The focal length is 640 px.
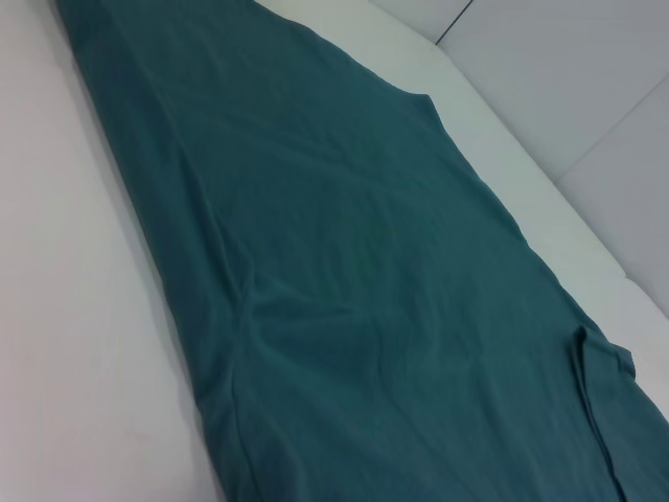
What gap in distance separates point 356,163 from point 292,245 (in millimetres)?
180

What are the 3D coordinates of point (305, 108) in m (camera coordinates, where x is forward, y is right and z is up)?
(0.561, -0.020, 0.130)

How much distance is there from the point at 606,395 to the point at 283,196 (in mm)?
314

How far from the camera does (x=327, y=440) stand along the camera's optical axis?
0.286 m

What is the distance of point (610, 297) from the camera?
770 millimetres

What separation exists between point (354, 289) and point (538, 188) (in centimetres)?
62.4

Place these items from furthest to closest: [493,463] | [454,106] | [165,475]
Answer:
[454,106] > [493,463] > [165,475]

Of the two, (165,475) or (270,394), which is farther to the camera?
(270,394)

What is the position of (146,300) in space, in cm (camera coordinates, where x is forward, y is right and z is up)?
(28.4, -8.1, -2.0)

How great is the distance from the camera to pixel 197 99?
44.1 centimetres

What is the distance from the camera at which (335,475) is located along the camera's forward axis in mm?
273

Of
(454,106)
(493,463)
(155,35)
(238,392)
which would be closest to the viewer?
(238,392)

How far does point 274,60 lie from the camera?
59.2cm

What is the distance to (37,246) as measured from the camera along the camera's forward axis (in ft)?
0.867

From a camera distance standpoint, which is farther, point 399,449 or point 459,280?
point 459,280

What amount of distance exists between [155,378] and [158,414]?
0.056 feet

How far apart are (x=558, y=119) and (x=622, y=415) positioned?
65.6cm

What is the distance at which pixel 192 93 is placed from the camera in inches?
17.52

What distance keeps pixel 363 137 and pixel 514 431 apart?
31.0 cm

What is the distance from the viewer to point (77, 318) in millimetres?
253

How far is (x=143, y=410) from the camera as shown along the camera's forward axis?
0.244 metres

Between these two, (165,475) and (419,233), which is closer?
(165,475)

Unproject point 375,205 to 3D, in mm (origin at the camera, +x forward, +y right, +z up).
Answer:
(509, 38, 40)
